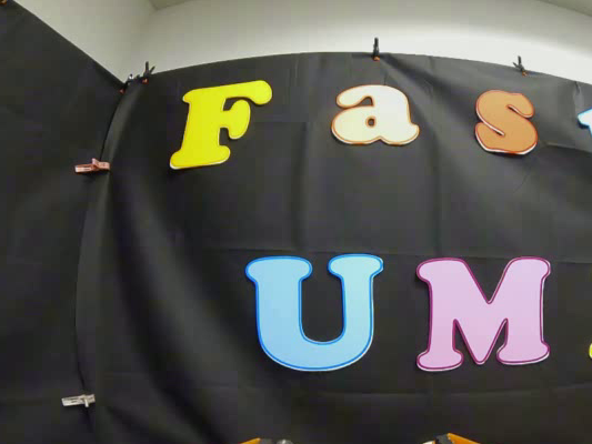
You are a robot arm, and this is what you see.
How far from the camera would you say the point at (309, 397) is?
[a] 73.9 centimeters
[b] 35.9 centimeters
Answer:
[a]
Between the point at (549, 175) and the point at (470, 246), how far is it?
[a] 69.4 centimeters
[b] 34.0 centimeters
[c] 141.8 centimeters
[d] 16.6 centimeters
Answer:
[b]
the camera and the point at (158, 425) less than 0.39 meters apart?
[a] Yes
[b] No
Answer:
[b]
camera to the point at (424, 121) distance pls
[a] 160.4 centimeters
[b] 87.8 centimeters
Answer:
[b]
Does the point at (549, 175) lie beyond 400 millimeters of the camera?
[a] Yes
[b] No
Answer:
[a]
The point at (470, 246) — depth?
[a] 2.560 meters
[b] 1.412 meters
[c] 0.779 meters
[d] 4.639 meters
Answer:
[c]
